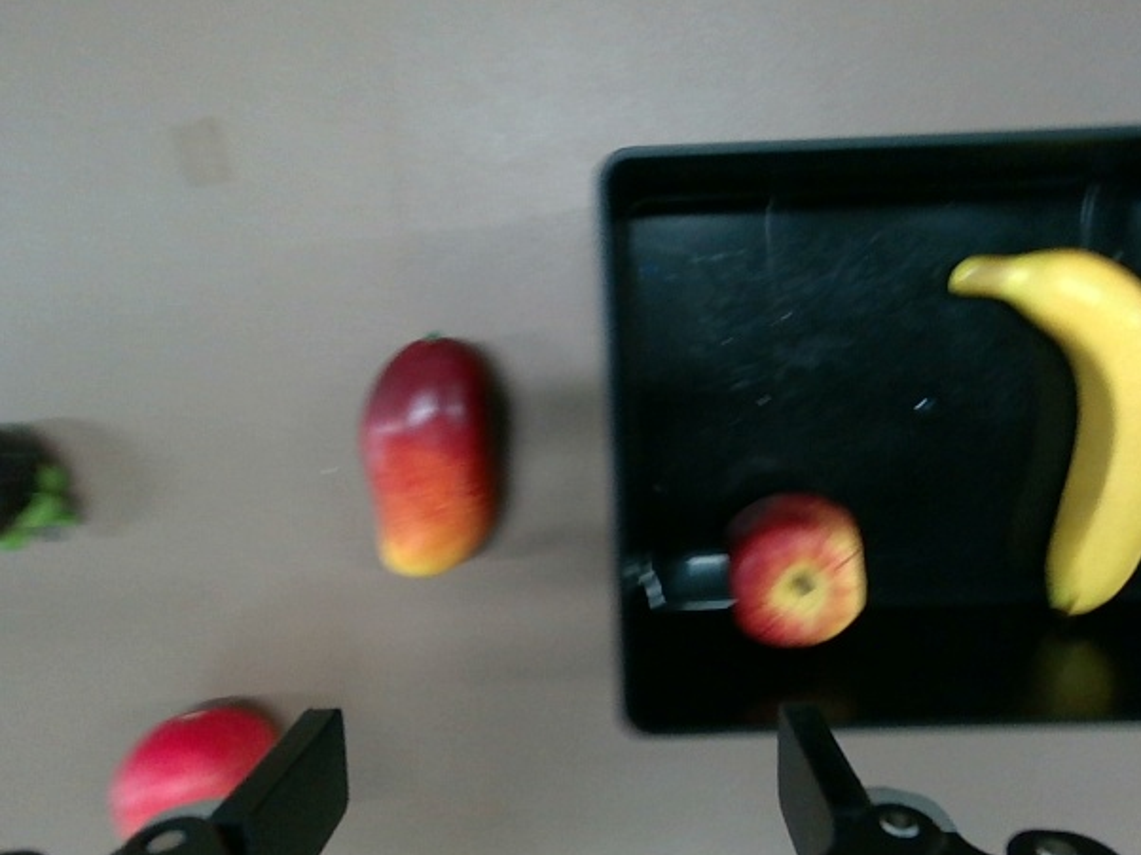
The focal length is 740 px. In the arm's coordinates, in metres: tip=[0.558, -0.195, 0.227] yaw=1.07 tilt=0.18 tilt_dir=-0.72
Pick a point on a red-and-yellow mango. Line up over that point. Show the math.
Red-and-yellow mango: at (433, 457)
Where the gripper would land: (609, 449)
Offset right in the picture ≈ -0.078 m
Offset up in the picture ≈ 0.012 m
Picture right, in the arm's axes = (cos(yaw), sin(yaw)) = (cos(1.07), sin(1.07)) = (0.480, 0.877)
Picture up, in the arm's axes = (-sin(yaw), cos(yaw)) = (-0.877, 0.480)
Move = offset right × picture right + offset up × picture up = -0.078 × (0.480, 0.877) + 0.012 × (-0.877, 0.480) = (-0.048, -0.063) m
Target = tip + move = (0.558, -0.195) + (-0.048, -0.063) = (0.510, -0.258) m
Distance to move = √((-0.048)² + (-0.063)²) = 0.079 m
Lined up to begin with (within 0.02 m)? 0.079 ≥ 0.02, so no
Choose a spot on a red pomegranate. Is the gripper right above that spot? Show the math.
Red pomegranate: at (186, 764)
Where the gripper would land: (609, 449)
Offset right in the picture ≈ -0.223 m
Offset up in the picture ≈ -0.155 m
Picture right, in the arm's axes = (cos(yaw), sin(yaw)) = (cos(1.07), sin(1.07)) = (0.480, 0.877)
Picture up, in the arm's axes = (-sin(yaw), cos(yaw)) = (-0.877, 0.480)
Move = offset right × picture right + offset up × picture up = -0.223 × (0.480, 0.877) + (-0.155) × (-0.877, 0.480) = (0.029, -0.270) m
Target = tip + move = (0.558, -0.195) + (0.029, -0.270) = (0.587, -0.465) m
Distance to move = √(0.029² + (-0.270)²) = 0.272 m
Lined up (within 0.02 m)? 0.272 ≥ 0.02, so no
